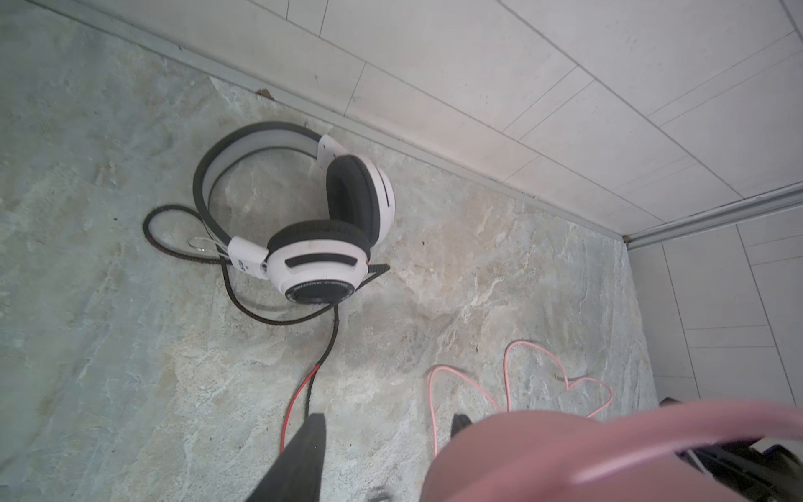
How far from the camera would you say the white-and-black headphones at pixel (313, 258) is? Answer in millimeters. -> It's roughly 245 mm from the lens.
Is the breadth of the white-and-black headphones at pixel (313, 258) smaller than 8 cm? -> no
